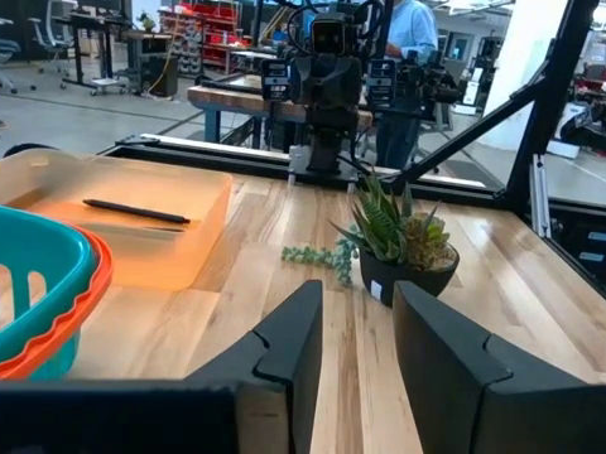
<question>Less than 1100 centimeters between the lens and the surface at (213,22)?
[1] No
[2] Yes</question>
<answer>[2] Yes</answer>
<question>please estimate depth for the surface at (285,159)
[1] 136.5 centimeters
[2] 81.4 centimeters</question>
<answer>[2] 81.4 centimeters</answer>
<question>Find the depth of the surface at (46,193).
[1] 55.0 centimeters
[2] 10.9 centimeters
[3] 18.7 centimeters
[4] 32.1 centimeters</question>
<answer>[1] 55.0 centimeters</answer>
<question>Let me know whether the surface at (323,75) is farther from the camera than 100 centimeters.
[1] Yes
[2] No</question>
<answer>[2] No</answer>
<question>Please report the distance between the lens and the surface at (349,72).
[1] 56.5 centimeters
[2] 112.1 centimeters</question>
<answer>[1] 56.5 centimeters</answer>
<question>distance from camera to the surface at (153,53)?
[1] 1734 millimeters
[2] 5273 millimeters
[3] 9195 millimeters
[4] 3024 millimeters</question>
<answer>[2] 5273 millimeters</answer>
